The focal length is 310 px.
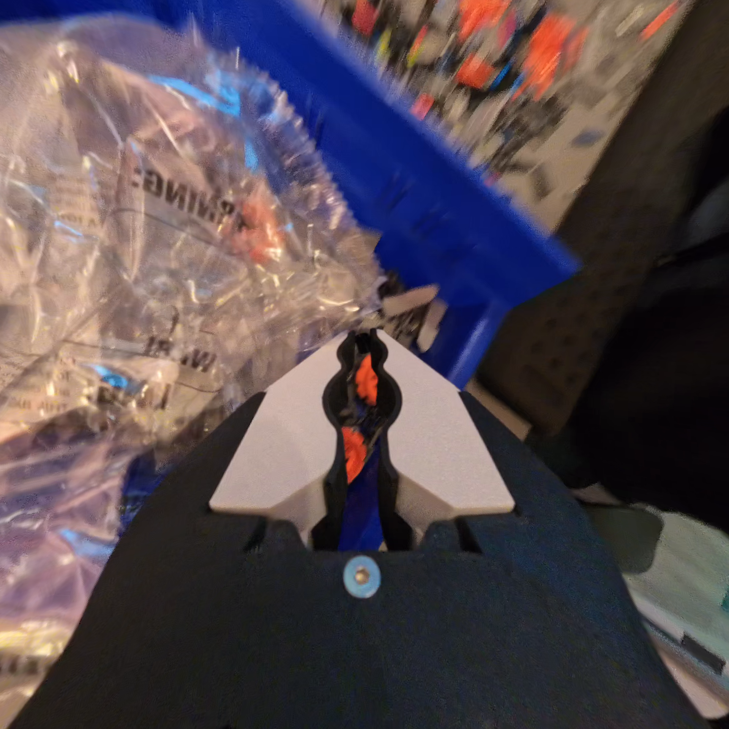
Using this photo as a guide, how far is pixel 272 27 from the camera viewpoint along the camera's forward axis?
0.111 m

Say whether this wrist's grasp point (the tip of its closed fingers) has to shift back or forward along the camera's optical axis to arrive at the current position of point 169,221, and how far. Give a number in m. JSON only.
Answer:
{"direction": "back", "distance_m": 0.043}

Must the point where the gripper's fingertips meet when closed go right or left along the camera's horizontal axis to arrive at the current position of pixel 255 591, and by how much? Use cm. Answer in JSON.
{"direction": "left", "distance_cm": 1.7}

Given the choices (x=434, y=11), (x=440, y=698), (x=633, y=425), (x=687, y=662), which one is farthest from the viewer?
(x=687, y=662)

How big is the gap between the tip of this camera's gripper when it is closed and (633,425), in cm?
26.2

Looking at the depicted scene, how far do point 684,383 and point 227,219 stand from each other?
31.2cm

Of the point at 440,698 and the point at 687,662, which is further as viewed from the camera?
the point at 687,662

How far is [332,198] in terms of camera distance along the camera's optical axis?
0.422ft

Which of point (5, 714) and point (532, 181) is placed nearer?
point (5, 714)

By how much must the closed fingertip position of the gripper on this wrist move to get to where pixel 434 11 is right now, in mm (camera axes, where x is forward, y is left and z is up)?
(60, -49, 229)

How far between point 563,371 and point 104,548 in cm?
30.4

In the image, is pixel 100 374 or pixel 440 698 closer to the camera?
pixel 440 698

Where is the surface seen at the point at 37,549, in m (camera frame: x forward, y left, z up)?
(0.110, 0.117, -0.066)

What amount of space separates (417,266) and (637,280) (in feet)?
0.699

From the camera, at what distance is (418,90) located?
21.2cm

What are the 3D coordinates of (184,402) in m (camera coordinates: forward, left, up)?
(0.113, 0.066, -0.014)

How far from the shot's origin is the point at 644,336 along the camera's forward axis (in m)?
0.255

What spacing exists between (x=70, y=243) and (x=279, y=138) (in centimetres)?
8.2

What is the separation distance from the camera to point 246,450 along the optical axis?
76 millimetres

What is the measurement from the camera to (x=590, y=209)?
0.252 meters

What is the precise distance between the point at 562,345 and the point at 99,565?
1.012 ft

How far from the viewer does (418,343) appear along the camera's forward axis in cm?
22.7

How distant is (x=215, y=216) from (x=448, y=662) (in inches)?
5.38

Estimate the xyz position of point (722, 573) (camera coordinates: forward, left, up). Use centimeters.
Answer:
(155.5, -182.1, -106.1)

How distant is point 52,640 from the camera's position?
10.5cm

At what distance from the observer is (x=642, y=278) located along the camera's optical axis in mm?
269

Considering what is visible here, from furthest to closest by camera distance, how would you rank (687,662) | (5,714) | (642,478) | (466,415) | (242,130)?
(687,662) > (642,478) > (5,714) > (242,130) > (466,415)
